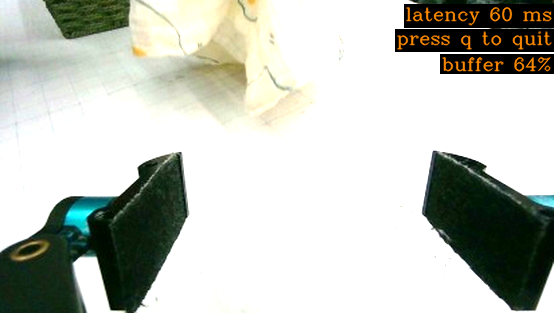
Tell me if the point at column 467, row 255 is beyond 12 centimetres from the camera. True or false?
false
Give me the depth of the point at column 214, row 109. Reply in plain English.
It's 24.8 centimetres away.
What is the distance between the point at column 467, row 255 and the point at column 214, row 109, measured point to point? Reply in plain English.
Just about 21.3 centimetres.
